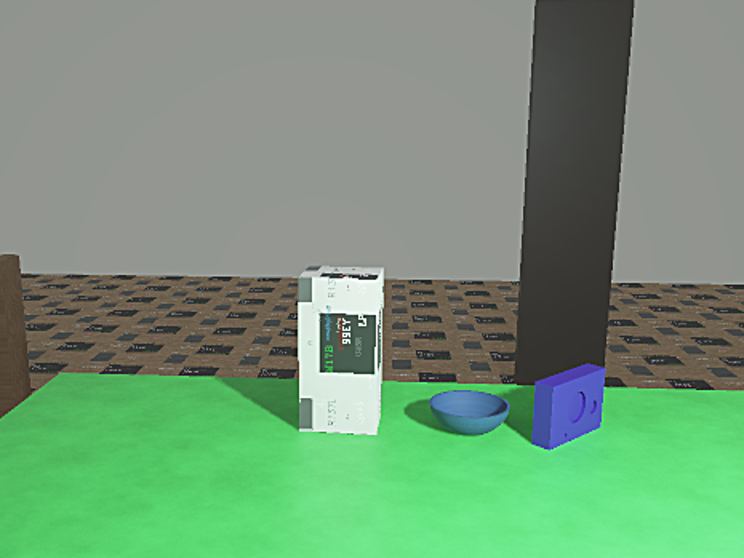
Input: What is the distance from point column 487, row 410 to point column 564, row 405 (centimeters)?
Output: 10
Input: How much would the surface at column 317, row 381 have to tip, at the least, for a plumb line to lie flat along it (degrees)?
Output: 0
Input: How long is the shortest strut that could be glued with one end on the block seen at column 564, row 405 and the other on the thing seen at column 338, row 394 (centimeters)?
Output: 17
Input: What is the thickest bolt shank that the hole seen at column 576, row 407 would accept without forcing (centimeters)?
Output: 4
